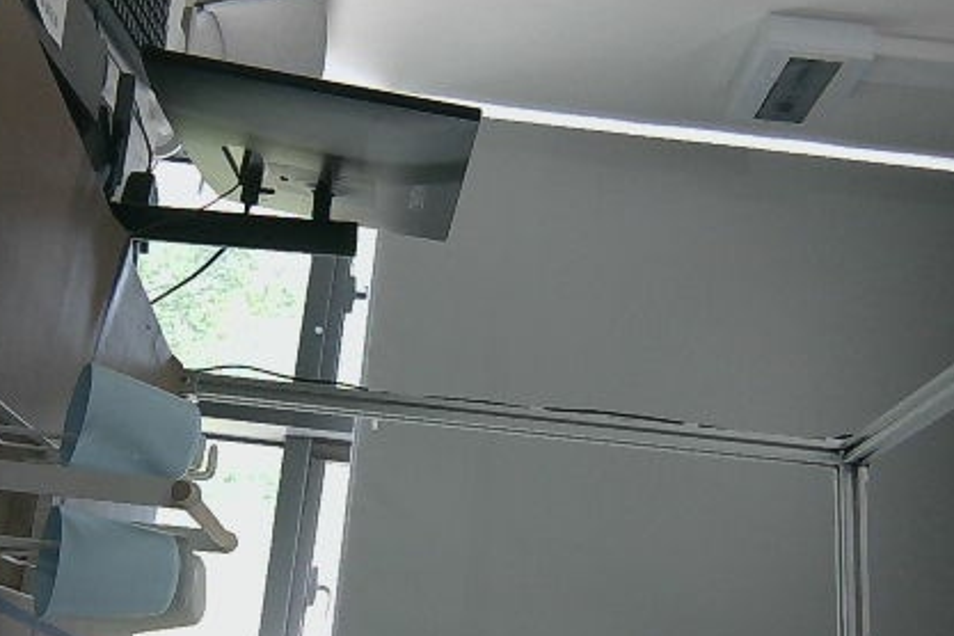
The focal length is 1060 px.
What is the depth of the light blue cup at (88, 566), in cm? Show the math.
Actual span: about 9.5 cm
Opposite edges: (39, 557), (176, 582)
Apparent span = sqrt((176 - 39)^2 + (582 - 557)^2) = 139 px
Depth = focal length * actual span / apparent span = 1060 * 9.5 / 139 = 72.4 cm
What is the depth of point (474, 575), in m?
2.556
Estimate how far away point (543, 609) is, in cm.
253.9
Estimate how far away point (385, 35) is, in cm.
265.1
